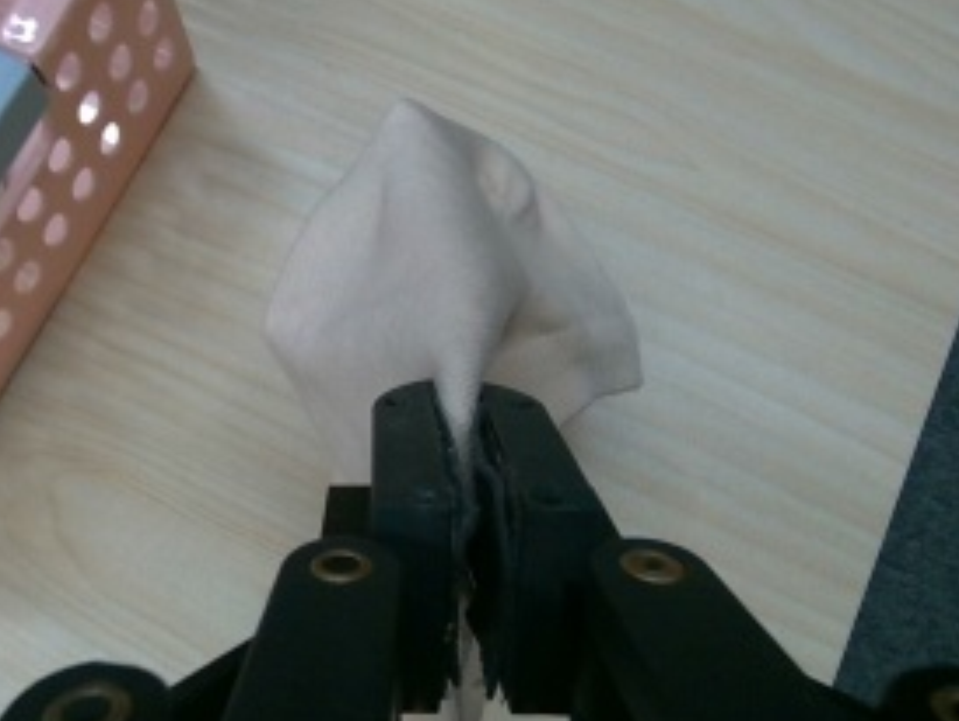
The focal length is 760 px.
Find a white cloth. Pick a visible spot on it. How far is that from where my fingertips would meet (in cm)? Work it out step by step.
Where the fingertips would meet: at (443, 442), depth ~ 11.2 cm
White cloth: at (442, 285), depth ~ 12.1 cm
Forward = object depth - fingertip depth = 12.1 - 11.2 = 0.9 cm
Right of the fingertips ~ 0.1 cm
Down from the fingertips ~ -2.4 cm
Distance = sqrt(forward**2 + right**2 + down**2) = sqrt(0.9**2 + 0.1**2 + (-2.4)**2) = 2.6 cm
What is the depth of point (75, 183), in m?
0.205
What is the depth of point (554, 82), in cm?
24.0
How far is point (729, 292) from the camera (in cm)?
22.4
